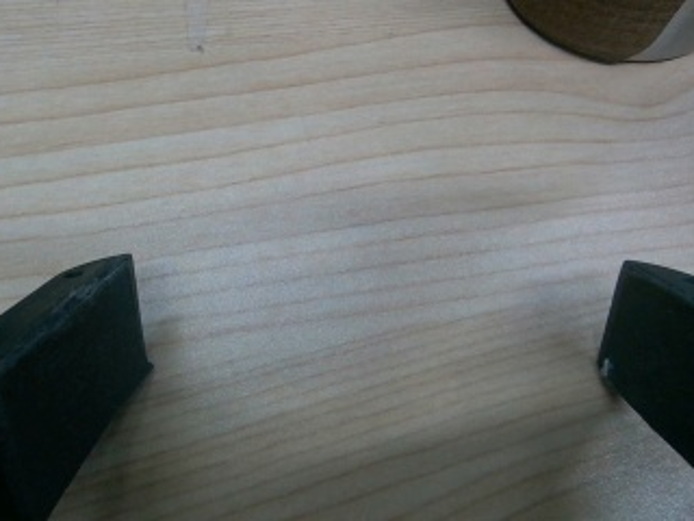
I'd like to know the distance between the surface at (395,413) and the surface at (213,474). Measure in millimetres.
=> I get 36 mm.
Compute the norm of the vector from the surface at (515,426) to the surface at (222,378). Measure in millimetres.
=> Roughly 58 mm in a straight line.
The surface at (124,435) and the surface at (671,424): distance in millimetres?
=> That's roughly 94 mm.
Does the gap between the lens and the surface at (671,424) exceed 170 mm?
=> no
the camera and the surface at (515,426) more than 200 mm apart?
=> no
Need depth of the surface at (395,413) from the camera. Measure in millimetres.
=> Roughly 92 mm from the viewpoint.
